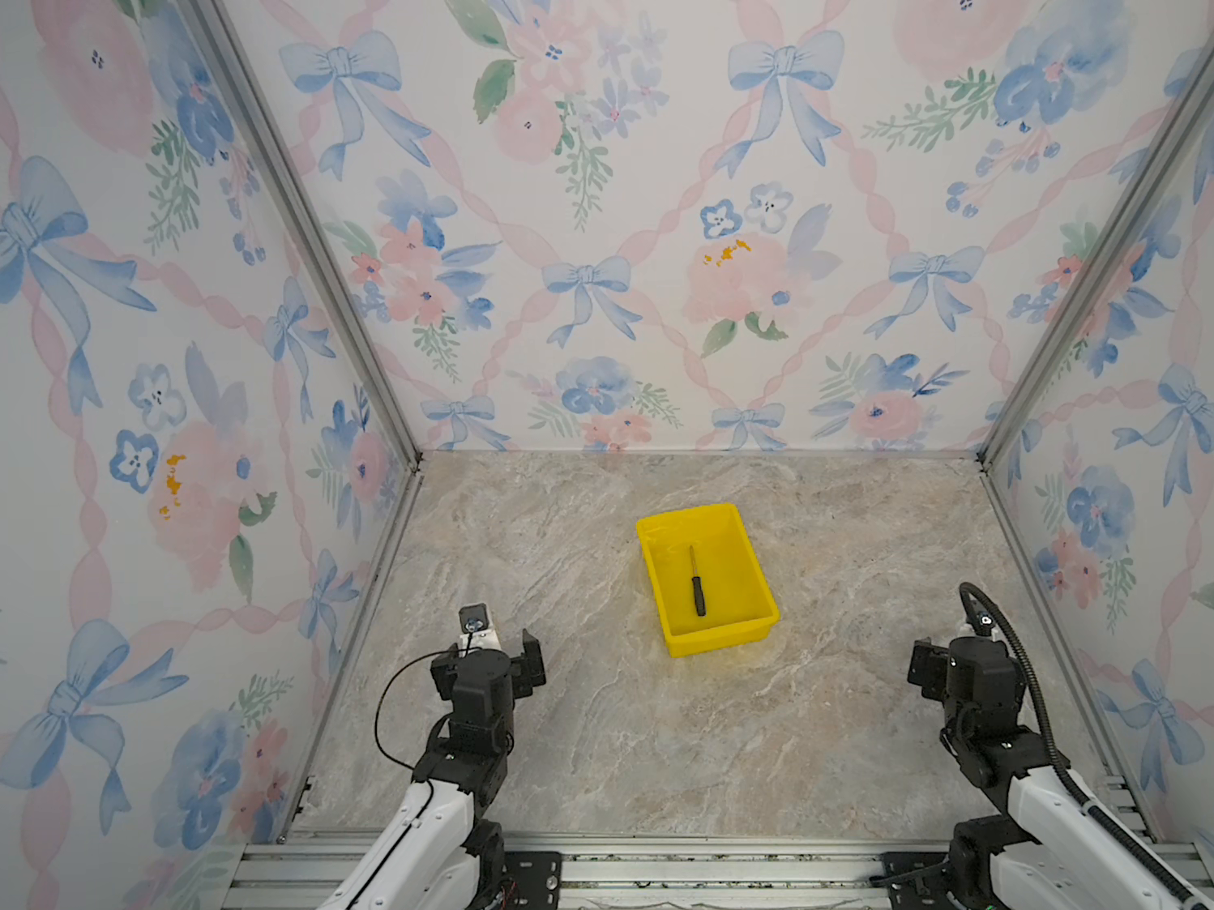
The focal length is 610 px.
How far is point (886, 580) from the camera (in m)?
1.043
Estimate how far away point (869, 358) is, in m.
1.093
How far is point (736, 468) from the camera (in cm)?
120.5
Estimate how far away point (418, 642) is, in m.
0.969
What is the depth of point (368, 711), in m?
0.899
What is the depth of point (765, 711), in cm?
89.8
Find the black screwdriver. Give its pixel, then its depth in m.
(697, 579), 1.029 m
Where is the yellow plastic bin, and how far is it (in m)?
(741, 606), 0.988 m
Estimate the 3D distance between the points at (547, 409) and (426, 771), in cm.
73.1
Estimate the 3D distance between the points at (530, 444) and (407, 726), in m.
0.585
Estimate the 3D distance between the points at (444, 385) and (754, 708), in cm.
79.7
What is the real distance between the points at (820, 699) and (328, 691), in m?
0.774
